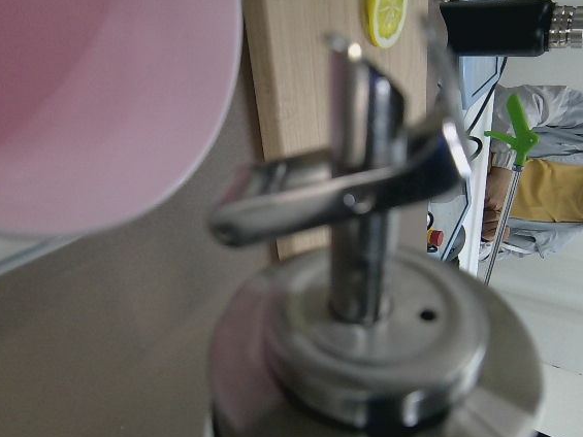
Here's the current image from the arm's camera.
What depth does the camera see pixel [296, 125] at?
=> 30.8 cm.
What depth does the camera see pixel [161, 150] at?
=> 10.0 cm.
What depth does the camera see pixel [114, 107] at?
=> 11.2 cm.
What depth does the camera see pixel [554, 94] at?
=> 138.2 cm.
What depth does the camera see pixel [359, 90] at?
=> 11.0 cm.
What depth does the camera see pixel [147, 432] at?
=> 27.2 cm.
How far from the camera would you say pixel [399, 436] is?
=> 12.4 cm.
Pixel [554, 94] to pixel [399, 436], how far?
=> 152.1 cm.
